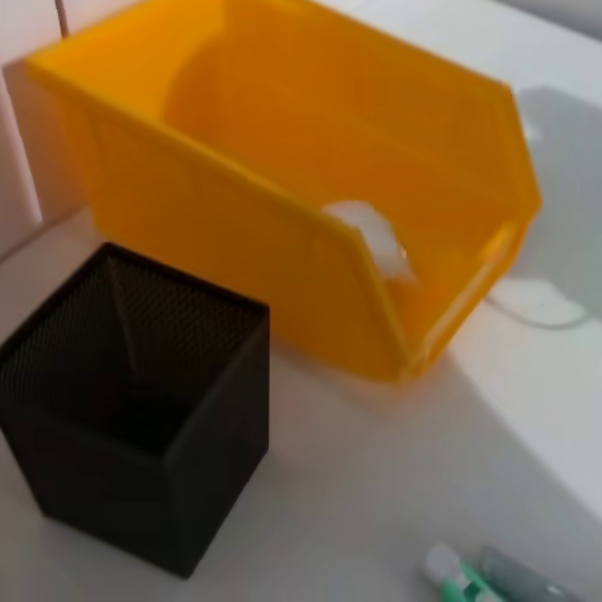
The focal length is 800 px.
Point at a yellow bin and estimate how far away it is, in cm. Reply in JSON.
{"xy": [324, 166], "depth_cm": 49.4}
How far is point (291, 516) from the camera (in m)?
0.36
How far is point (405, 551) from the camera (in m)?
0.36
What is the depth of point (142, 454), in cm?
26.2
